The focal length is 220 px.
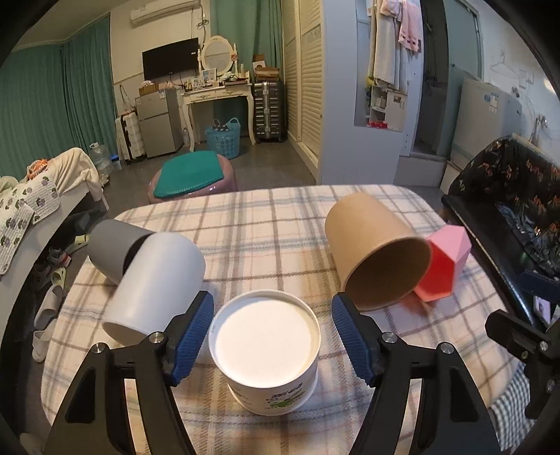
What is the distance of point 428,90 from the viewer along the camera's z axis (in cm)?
152.9

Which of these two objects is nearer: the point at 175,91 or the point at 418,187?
the point at 418,187

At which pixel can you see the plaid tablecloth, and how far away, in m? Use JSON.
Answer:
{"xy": [265, 238], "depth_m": 0.265}

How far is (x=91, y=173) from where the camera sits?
41.68 inches

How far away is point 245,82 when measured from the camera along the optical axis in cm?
176.5

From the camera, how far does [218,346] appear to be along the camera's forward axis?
3.49 inches

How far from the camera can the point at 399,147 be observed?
122.4cm

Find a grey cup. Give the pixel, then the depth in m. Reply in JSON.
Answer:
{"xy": [112, 248], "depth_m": 0.168}

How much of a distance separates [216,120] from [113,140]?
1.698 metres

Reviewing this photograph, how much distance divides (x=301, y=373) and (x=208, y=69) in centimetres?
275.5

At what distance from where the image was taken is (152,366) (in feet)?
0.184

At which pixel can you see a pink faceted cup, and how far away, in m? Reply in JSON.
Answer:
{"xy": [445, 265], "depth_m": 0.149}

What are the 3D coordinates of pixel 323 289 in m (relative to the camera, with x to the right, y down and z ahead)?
(0.051, 0.049, 0.205)

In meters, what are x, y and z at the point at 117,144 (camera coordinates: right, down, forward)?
(-2.064, -1.270, 2.119)

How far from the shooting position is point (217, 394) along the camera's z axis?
0.131 m

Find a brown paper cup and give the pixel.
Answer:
[374, 255]

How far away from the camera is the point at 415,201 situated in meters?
0.323

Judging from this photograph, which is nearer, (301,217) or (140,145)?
(301,217)

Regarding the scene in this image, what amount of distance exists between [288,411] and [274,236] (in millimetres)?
196

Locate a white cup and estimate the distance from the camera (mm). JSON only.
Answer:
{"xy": [153, 284], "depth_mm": 136}

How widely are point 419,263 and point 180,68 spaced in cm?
289.0

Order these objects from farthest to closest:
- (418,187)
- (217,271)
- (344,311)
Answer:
(418,187) → (217,271) → (344,311)
